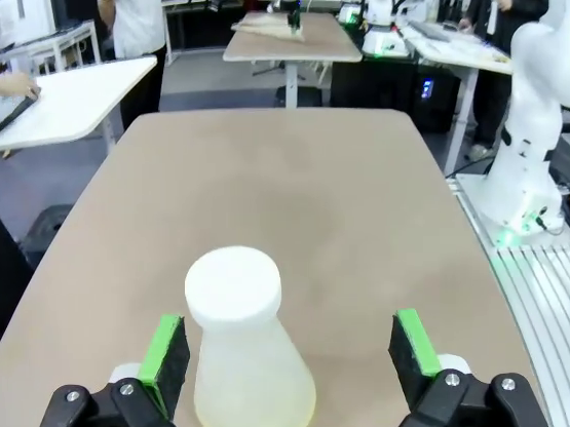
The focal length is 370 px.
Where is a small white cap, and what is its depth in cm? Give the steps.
Pixel: (233, 282)
Edge pixels: (184, 292), (279, 278)
Apparent size = sqrt((279 - 184)^2 + (292 - 278)^2) = 96 px
Physical size: about 5.1 cm
Distance from the camera = focal length * physical size / apparent size = 370 * 5.1 / 96 = 19.7 cm
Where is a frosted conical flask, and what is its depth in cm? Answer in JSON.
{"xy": [254, 396], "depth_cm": 21.9}
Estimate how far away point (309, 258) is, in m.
0.44
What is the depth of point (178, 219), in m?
0.50
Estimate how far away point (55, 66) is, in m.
2.72
